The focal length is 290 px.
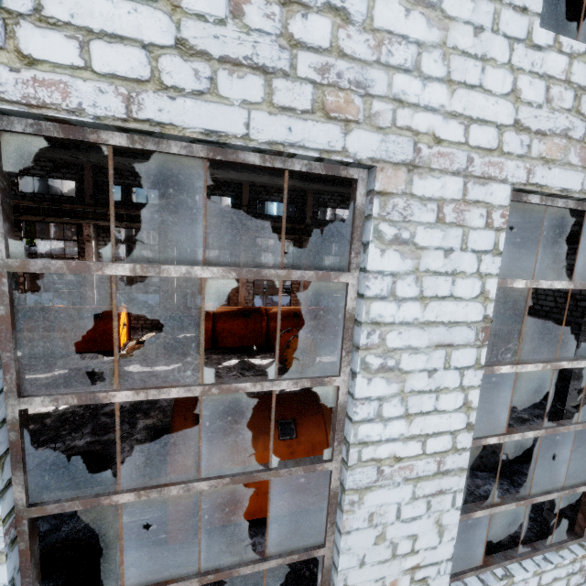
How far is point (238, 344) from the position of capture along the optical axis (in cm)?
1666

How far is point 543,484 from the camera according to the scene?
775cm

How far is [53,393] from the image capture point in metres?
2.37

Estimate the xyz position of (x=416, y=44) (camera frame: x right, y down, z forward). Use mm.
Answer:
(1062, -2144, 2527)

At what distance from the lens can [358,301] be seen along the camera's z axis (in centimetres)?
288

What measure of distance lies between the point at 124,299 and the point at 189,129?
32.7 metres

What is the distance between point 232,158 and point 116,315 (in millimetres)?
15315

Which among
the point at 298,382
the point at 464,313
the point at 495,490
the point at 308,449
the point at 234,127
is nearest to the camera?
the point at 234,127

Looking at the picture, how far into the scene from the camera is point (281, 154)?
2.45 metres

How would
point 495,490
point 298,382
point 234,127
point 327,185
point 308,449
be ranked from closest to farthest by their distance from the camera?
point 234,127 < point 298,382 < point 327,185 < point 308,449 < point 495,490

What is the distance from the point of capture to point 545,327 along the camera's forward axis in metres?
14.2

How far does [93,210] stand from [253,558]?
19.2 metres

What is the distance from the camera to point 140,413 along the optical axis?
988 centimetres

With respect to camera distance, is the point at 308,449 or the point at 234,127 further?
the point at 308,449

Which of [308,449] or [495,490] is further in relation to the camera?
[495,490]

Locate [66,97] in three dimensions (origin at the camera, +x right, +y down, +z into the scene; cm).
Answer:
(-150, -130, 194)

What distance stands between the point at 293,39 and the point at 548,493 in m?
6.48

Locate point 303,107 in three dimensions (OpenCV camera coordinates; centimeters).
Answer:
(8, -149, 236)

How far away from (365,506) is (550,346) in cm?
1428

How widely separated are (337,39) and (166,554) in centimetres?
816

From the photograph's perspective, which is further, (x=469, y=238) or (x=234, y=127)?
(x=469, y=238)

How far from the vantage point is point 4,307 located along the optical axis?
2.15 metres

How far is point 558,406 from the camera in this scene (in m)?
11.9
